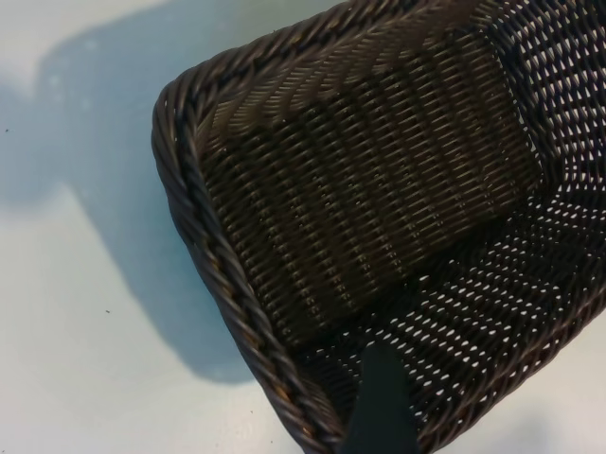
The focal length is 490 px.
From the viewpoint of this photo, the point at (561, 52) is 0.180 meters away.
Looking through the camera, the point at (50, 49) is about 0.154 meters away.
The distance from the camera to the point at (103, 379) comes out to 0.161 meters.
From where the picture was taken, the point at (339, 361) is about 0.166 meters away.
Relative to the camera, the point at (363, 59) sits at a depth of 0.159 meters.
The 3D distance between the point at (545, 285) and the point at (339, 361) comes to 0.074 meters.
